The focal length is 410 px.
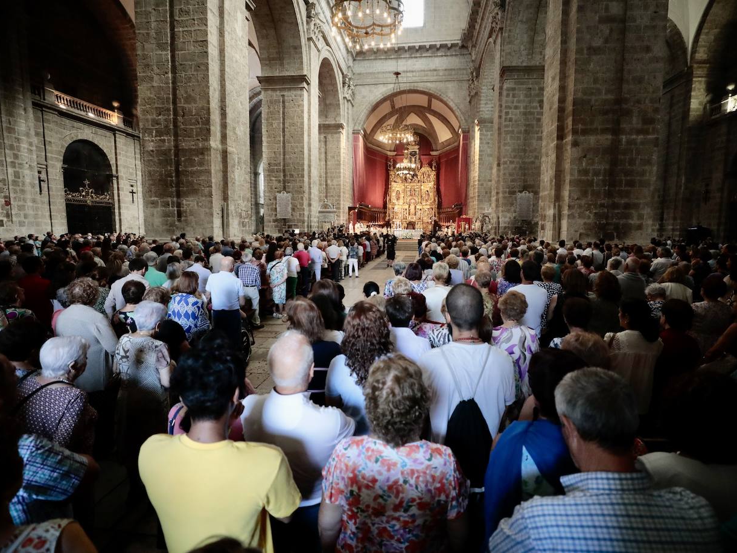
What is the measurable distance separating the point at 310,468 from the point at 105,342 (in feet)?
6.52

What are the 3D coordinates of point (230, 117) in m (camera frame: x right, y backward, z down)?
(-3.25, -9.82, -3.75)

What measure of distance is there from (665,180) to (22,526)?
2079 centimetres

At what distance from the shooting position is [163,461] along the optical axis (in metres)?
1.43

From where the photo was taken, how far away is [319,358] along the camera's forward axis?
2635mm

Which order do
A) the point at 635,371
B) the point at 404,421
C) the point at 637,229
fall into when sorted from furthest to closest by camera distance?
the point at 637,229 > the point at 635,371 > the point at 404,421

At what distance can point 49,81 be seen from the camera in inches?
601

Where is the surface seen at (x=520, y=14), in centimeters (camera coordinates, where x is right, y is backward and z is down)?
(490, -1311, -847)

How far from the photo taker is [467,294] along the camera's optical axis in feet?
7.43

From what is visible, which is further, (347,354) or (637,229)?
(637,229)

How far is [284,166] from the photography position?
16057mm

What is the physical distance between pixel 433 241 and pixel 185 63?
7.81 metres

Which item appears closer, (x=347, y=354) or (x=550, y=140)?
(x=347, y=354)

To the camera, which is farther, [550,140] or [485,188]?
[485,188]

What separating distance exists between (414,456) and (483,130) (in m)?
21.6

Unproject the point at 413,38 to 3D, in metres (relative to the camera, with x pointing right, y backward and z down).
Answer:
(2.80, -25.45, -14.75)

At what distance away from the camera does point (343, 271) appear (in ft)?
42.5

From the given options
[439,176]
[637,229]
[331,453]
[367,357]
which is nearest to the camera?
[331,453]

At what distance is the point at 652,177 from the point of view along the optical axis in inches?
333

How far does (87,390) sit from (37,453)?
1601 mm

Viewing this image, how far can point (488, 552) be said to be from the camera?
5.17ft

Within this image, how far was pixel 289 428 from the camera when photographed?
1.81 metres

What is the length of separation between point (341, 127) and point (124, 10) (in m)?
10.6
